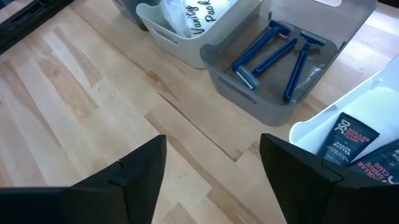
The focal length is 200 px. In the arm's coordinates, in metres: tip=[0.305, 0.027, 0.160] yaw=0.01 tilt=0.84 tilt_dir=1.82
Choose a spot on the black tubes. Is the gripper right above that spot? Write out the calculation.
Black tubes: at (352, 140)
Where the gripper would land: (241, 181)
Offset right in the image ≈ 0.135 m
Offset up in the image ≈ 0.042 m
Image right, in the arm's axes = (cos(yaw), sin(yaw)) = (cos(0.01), sin(0.01)) = (1.000, 0.010)
Image up, in the arm's axes = (-sin(yaw), cos(yaw)) = (-0.010, 1.000)
Move = offset right × image right + offset up × image up = 0.135 × (1.000, 0.010) + 0.042 × (-0.010, 1.000) = (0.135, 0.043) m
Goal = tip + move = (0.305, 0.027) + (0.135, 0.043) = (0.440, 0.070) m
Length of the move = √(0.135² + 0.043²) = 0.142 m
Lined up (within 0.02 m)? 0.142 ≥ 0.02, so no
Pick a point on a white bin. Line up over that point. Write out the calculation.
White bin: at (374, 93)
Where the gripper would land: (241, 181)
Offset right in the image ≈ 0.184 m
Offset up in the image ≈ 0.107 m
Image right, in the arm's axes = (cos(yaw), sin(yaw)) = (cos(0.01), sin(0.01)) = (1.000, 0.010)
Image up, in the arm's axes = (-sin(yaw), cos(yaw)) = (-0.010, 1.000)
Move = offset right × image right + offset up × image up = 0.184 × (1.000, 0.010) + 0.107 × (-0.010, 1.000) = (0.183, 0.109) m
Goal = tip + move = (0.305, 0.027) + (0.183, 0.109) = (0.488, 0.136) m
Length of the move = √(0.183² + 0.109²) = 0.213 m
Lined up to begin with (within 0.02 m)? 0.213 ≥ 0.02, so no
